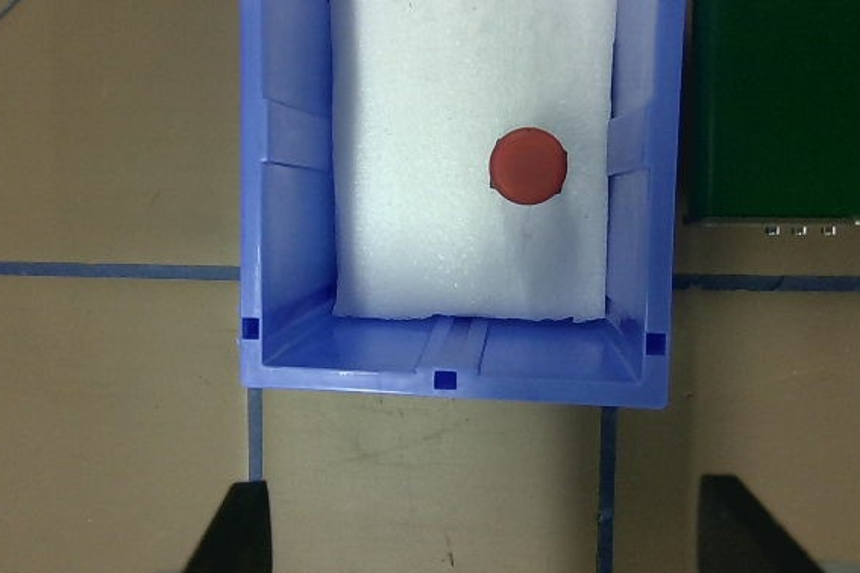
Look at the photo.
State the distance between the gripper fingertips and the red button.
About 213 mm from the red button.
